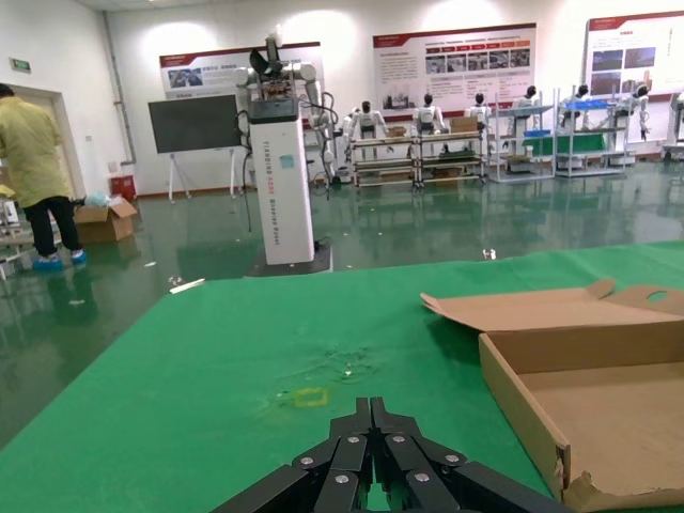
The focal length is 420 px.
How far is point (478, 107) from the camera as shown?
5.834 meters

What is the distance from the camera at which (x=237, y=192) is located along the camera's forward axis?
627.4 centimetres

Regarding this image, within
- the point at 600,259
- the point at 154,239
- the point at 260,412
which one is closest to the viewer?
the point at 260,412

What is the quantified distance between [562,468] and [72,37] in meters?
7.141

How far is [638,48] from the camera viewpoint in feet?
19.376

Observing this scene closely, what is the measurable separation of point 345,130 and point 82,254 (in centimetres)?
354.8

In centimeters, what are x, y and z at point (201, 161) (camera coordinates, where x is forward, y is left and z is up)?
(641.3, 210.9, 141.8)

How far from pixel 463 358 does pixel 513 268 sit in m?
0.393

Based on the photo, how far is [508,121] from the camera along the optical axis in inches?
231.51

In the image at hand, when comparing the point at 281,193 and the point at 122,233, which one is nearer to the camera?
the point at 281,193

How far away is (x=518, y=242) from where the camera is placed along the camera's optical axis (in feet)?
10.729

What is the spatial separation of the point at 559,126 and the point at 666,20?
2194mm

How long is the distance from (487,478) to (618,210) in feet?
15.250

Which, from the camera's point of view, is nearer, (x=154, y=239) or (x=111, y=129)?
(x=154, y=239)

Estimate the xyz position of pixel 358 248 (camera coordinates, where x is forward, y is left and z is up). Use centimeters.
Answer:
(346.6, -16.0, 4.9)

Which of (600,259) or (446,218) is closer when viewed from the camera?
(600,259)

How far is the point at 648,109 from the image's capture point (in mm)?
6014

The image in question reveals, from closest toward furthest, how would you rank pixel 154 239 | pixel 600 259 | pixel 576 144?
pixel 600 259 → pixel 154 239 → pixel 576 144

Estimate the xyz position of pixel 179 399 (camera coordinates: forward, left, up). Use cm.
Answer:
(53.2, 20.4, -18.5)

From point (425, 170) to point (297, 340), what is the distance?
5439 millimetres

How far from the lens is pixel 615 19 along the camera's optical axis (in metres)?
5.845

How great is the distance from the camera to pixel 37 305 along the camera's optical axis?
2.859 m

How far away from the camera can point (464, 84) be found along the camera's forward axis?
20.392ft
